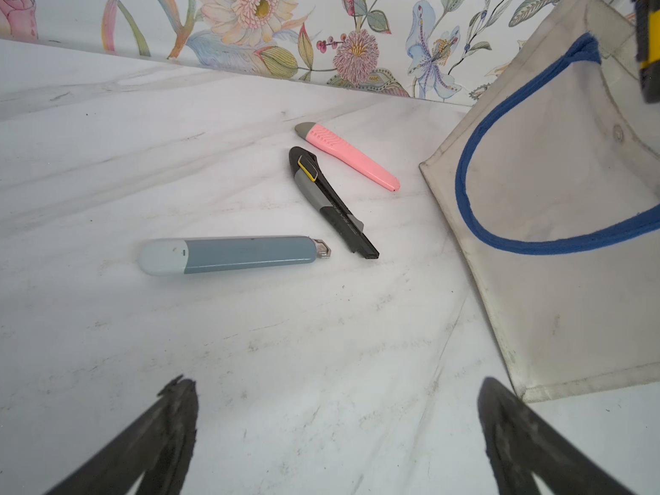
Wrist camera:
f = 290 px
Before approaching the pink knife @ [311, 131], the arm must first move 4 centimeters to the left and 3 centimeters up.
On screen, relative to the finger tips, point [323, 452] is lower.
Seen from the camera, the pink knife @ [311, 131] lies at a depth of 38 centimeters.
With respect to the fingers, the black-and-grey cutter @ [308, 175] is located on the left.
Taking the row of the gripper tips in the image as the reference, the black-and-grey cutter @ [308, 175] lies above it.
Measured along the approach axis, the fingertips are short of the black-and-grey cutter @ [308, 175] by 25 centimeters.
